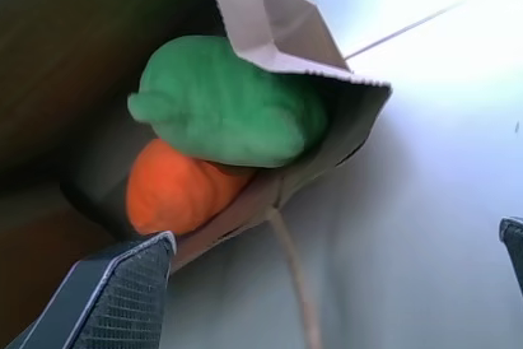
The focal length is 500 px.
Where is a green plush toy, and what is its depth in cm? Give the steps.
Position in the image: (220, 110)
Opposite edges: (147, 66), (306, 150)
Span in the image = √((306 - 147)² + (150 - 66)²) = 180 px
Real span ≈ 8.5 cm
Depth = focal length × real span / span in the image = 500 × 8.5 / 180 = 23.6 cm
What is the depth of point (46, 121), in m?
0.271
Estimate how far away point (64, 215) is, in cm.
30.0
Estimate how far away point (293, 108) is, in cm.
23.3
